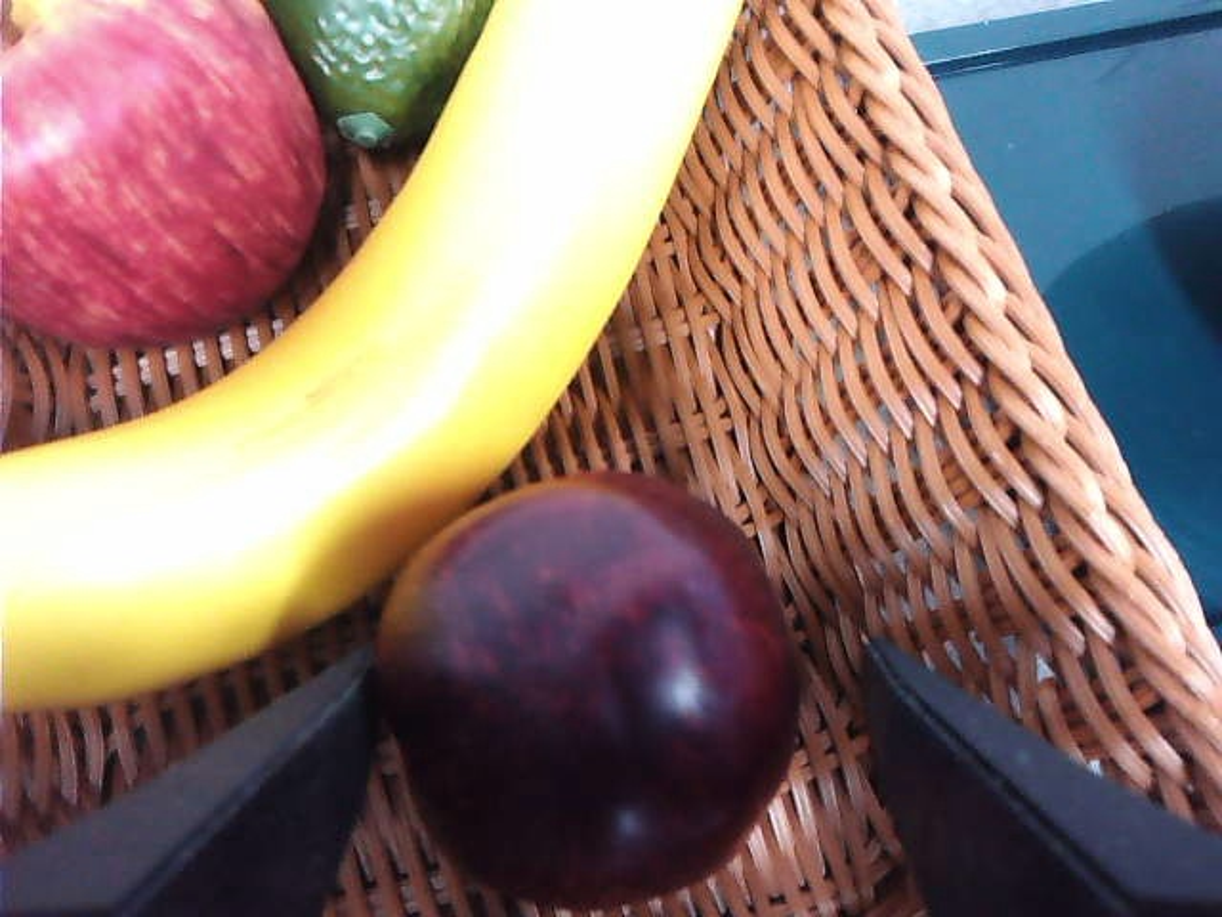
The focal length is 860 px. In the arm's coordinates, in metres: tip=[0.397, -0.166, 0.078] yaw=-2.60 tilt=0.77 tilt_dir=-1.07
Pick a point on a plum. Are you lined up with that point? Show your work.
Plum: at (589, 690)
Where the gripper would land if lowered straight down: (632, 668)
Offset right in the image ≈ -0.005 m
Offset up in the image ≈ -0.007 m
Image right, in the arm's axes = (cos(yaw), sin(yaw)) = (cos(-2.60), sin(-2.60)) = (-0.857, -0.516)
Image up, in the arm's axes = (-sin(yaw), cos(yaw)) = (0.516, -0.857)
Move = offset right × image right + offset up × image up = -0.005 × (-0.857, -0.516) + (-0.007) × (0.516, -0.857) = (0.001, 0.009) m
Goal = tip + move = (0.397, -0.166) + (0.001, 0.009) = (0.398, -0.157) m
Distance to move = √(0.001² + 0.009²) = 0.009 m
Lined up (within 0.02 m)? 0.009 < 0.02, so yes
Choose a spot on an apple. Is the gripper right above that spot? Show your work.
Apple: at (155, 161)
Where the gripper would land if lowered straight down: (632, 668)
Offset right in the image ≈ -0.068 m
Offset up in the image ≈ 0.067 m
Image right, in the arm's axes = (cos(yaw), sin(yaw)) = (cos(-2.60), sin(-2.60)) = (-0.857, -0.516)
Image up, in the arm's axes = (-sin(yaw), cos(yaw)) = (0.516, -0.857)
Move = offset right × image right + offset up × image up = -0.068 × (-0.857, -0.516) + 0.067 × (0.516, -0.857) = (0.093, -0.022) m
Goal = tip + move = (0.397, -0.166) + (0.093, -0.022) = (0.490, -0.188) m
Distance to move = √(0.093² + (-0.022)²) = 0.096 m
Lined up (within 0.02 m)? 0.096 ≥ 0.02, so no
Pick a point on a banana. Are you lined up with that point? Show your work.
Banana: at (365, 365)
Where the gripper would land if lowered straight down: (632, 668)
Offset right in the image ≈ -0.040 m
Offset up in the image ≈ 0.044 m
Image right, in the arm's axes = (cos(yaw), sin(yaw)) = (cos(-2.60), sin(-2.60)) = (-0.857, -0.516)
Image up, in the arm's axes = (-sin(yaw), cos(yaw)) = (0.516, -0.857)
Move = offset right × image right + offset up × image up = -0.040 × (-0.857, -0.516) + 0.044 × (0.516, -0.857) = (0.057, -0.017) m
Goal = tip + move = (0.397, -0.166) + (0.057, -0.017) = (0.454, -0.183) m
Distance to move = √(0.057² + (-0.017)²) = 0.059 m
Lined up (within 0.02 m)? 0.059 ≥ 0.02, so no
